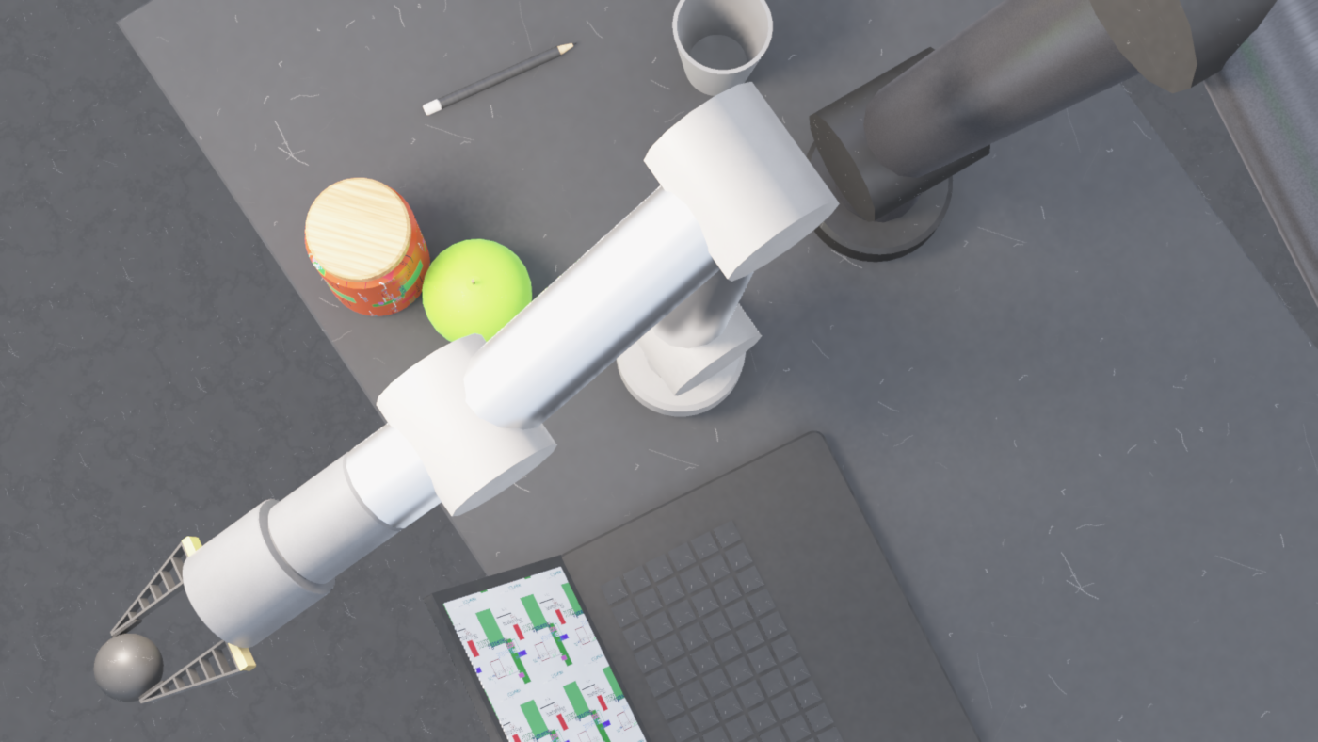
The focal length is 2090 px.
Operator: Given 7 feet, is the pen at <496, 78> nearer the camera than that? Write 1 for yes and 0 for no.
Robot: 1
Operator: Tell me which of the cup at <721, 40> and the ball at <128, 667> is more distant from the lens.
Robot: The cup.
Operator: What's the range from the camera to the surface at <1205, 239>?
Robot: 5.4 feet.
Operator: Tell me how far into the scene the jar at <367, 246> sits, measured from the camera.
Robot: 4.9 feet.
